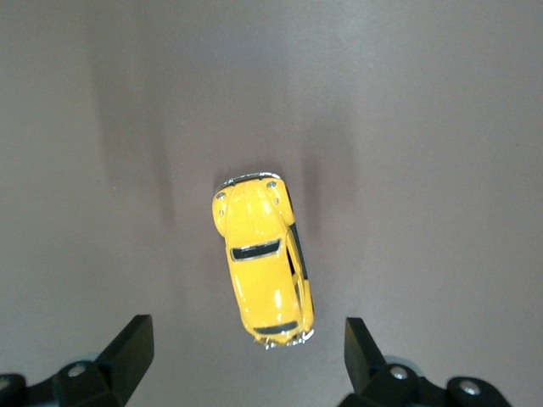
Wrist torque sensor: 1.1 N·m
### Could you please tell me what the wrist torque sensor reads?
1.1 N·m

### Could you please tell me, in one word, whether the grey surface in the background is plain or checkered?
Plain

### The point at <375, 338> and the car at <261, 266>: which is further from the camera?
The point at <375, 338>

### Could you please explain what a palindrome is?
A palindrome is a word or phrase that reads the same forwards and backwards.

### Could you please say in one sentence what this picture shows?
A yellow toy car sits on a plain grey surface, with two black gripper fingers visible at the bottom corners.

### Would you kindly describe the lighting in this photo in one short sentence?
The lighting is soft and fairly dim, with faint shadows on the surface.

